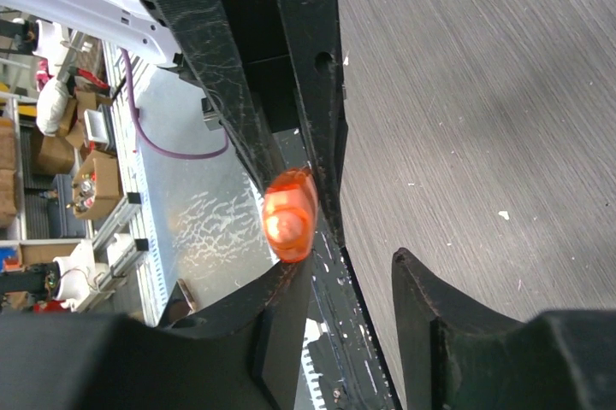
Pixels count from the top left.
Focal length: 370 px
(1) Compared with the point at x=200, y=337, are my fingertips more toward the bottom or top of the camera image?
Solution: The fingertips are nearer the top of the camera image than the point at x=200, y=337.
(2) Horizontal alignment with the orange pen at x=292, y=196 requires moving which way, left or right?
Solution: Going by the photo, left.
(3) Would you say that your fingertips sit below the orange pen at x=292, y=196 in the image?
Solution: Yes.
